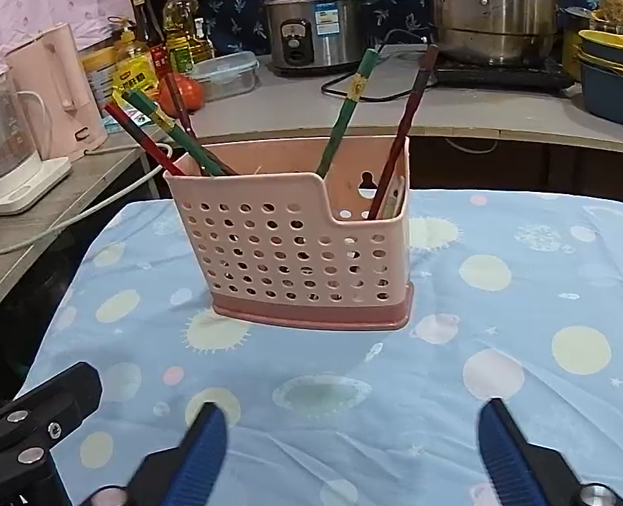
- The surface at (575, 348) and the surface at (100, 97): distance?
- approx 101.1 cm
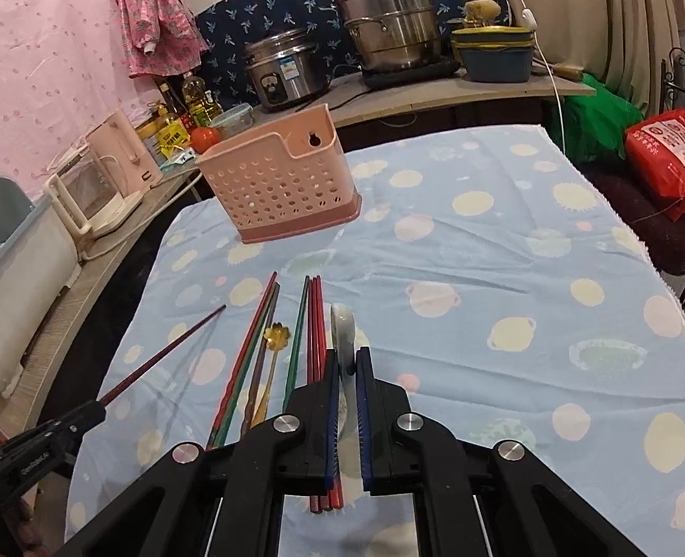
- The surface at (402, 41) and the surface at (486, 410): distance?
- approx 88.6 cm
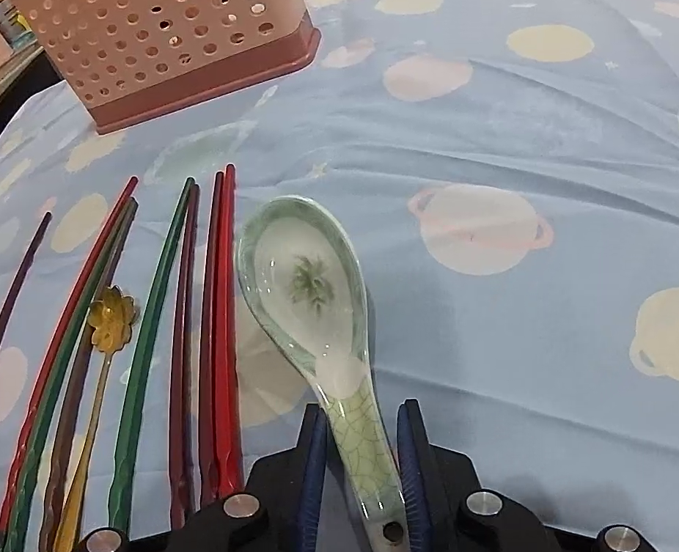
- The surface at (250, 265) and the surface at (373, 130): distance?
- approx 8.9 cm
